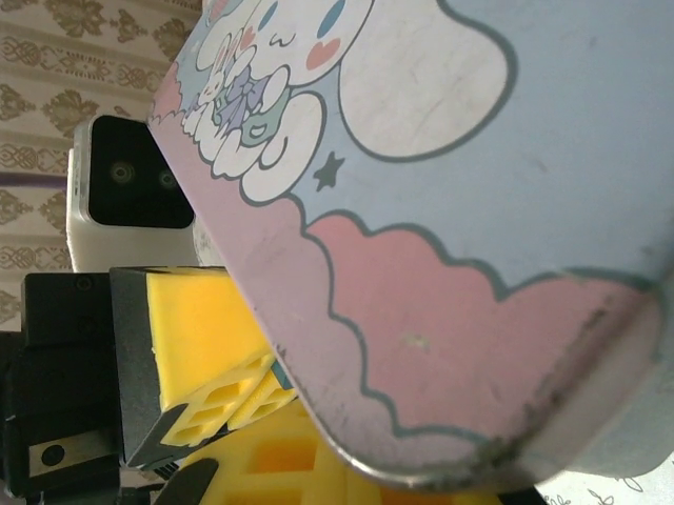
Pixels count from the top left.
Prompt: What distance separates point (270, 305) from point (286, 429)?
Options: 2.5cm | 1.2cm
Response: 2.5cm

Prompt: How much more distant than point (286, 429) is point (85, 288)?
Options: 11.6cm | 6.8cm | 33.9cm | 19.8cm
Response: 6.8cm

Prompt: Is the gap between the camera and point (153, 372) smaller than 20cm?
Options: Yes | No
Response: Yes

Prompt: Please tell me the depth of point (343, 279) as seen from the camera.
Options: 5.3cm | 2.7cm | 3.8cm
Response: 5.3cm

